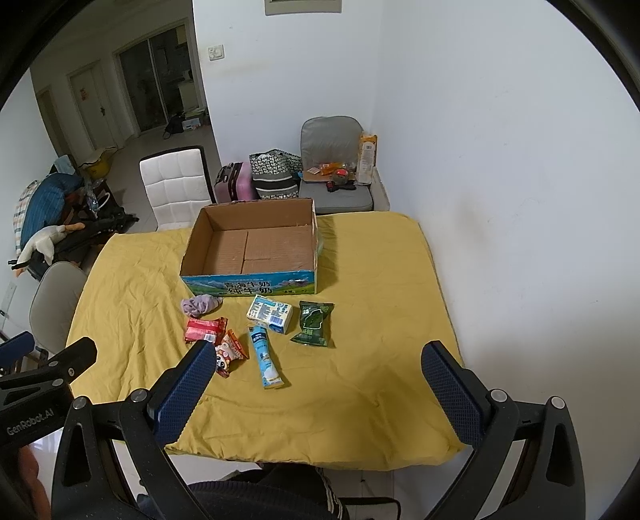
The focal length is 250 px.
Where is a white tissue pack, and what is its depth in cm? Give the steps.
Position in the image: (270, 313)
Opposite edges: (250, 306), (290, 320)
Size in the image = sqrt((290 - 250)^2 + (320 - 306)^2) = 42 px
Physical size: about 9.6 cm
Depth = focal length * physical size / size in the image = 250 * 9.6 / 42 = 57.1 cm
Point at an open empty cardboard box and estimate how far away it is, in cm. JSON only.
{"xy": [256, 243], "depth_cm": 69.1}
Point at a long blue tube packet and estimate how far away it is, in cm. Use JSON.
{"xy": [267, 359], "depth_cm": 48.8}
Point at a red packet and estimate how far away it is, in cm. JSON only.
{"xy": [204, 330], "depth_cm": 51.8}
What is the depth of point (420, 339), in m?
0.50
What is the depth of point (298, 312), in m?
0.58
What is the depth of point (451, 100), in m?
0.42
